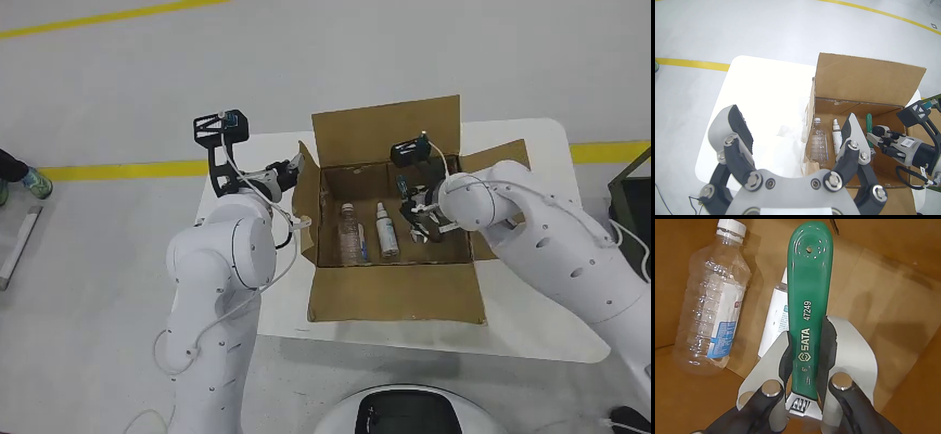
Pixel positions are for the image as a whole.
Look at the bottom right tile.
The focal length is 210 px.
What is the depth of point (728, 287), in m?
0.228
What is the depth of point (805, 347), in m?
0.120
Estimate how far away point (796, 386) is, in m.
0.135
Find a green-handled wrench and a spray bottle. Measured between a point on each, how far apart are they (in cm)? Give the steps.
Green-handled wrench: pixel (808, 287), depth: about 10.2 cm
Spray bottle: pixel (773, 309), depth: about 23.3 cm
Difference across the image: about 3.8 cm
Depth difference = 23.3 - 10.2 = 13.1 cm
Distance = sqrt(difference across the image^2 + depth difference^2) = sqrt(3.8^2 + 13.1^2) = 13.6 cm
